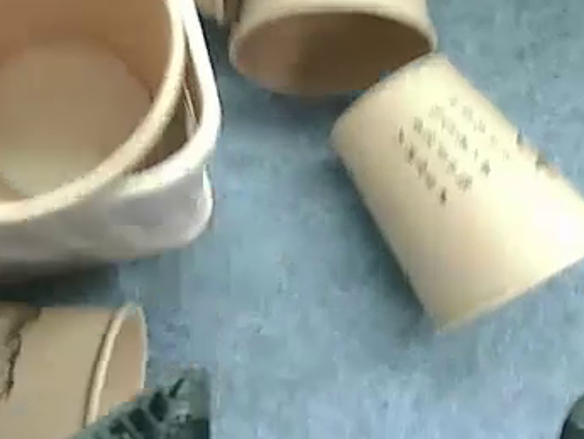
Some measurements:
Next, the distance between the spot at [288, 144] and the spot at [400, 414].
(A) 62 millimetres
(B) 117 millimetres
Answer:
B
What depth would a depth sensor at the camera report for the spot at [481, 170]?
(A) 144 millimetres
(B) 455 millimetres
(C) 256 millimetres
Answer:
C
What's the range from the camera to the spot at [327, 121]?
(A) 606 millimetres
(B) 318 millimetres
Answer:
B
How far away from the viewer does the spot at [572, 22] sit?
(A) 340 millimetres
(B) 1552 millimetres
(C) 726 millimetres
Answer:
A
